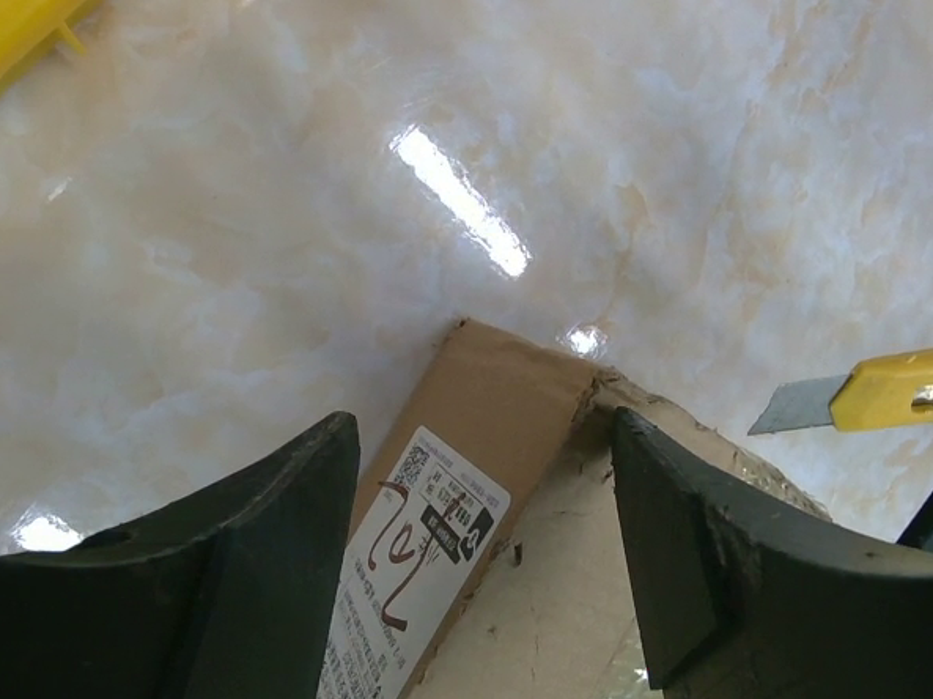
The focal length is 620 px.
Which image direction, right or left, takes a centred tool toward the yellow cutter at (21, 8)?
left

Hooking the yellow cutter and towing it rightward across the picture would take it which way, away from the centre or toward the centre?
toward the centre

